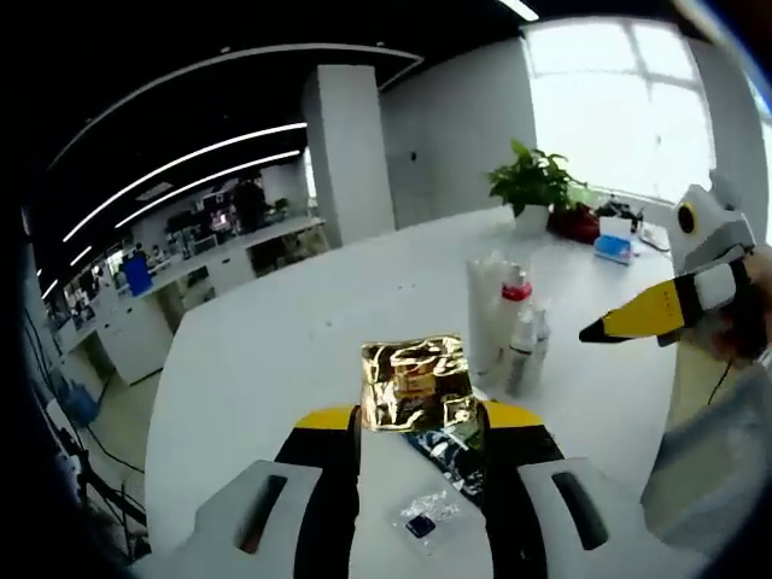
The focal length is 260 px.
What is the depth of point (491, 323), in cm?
27.1
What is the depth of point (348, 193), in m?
2.535
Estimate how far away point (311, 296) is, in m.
0.672
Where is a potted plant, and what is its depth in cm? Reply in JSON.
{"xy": [534, 183], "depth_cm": 76.3}
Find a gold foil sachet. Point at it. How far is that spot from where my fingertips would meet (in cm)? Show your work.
Where the fingertips would meet: pixel (406, 395), depth: about 12.4 cm
Gold foil sachet: pixel (416, 386), depth: about 13.0 cm
Forward = object depth - fingertip depth = 13.0 - 12.4 = 0.6 cm
Right of the fingertips: about 0.6 cm
Down from the fingertips: about -0.3 cm
Straight-line distance = sqrt(forward^2 + right^2 + down^2) = sqrt(0.6^2 + 0.6^2 + (-0.3)^2) = 0.9 cm
